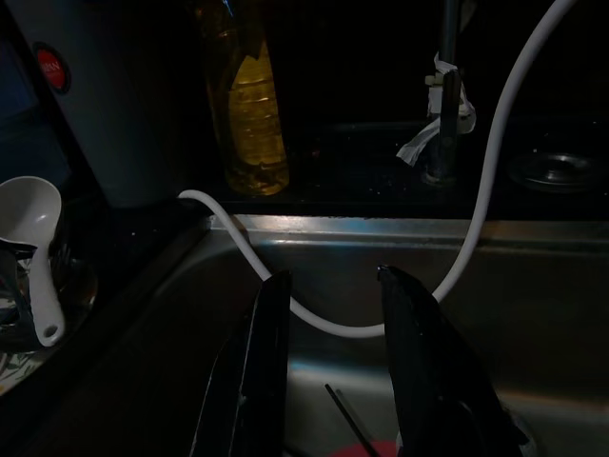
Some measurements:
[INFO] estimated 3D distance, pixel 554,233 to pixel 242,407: 34.7 cm
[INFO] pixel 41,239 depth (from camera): 37.7 cm
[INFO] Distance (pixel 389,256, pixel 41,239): 34.4 cm
